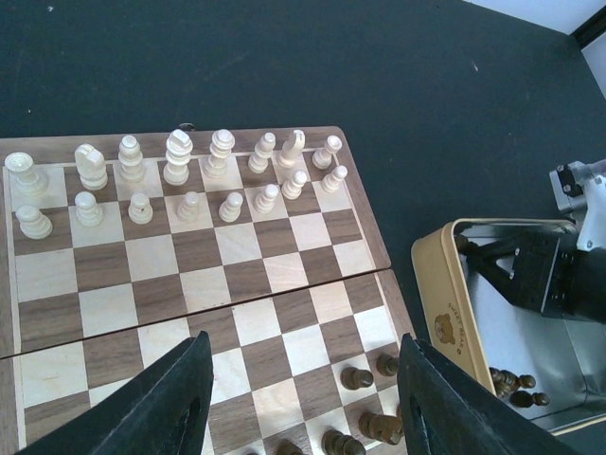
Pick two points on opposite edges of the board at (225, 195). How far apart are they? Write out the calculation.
Actual size ≈ 26.8 cm
Endpoints: (6, 247), (354, 166)
Size in the image = √((354 − 6)² + (247 − 166)²) = 357 px
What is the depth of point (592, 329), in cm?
37.9
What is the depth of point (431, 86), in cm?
47.8
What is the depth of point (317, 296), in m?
0.287
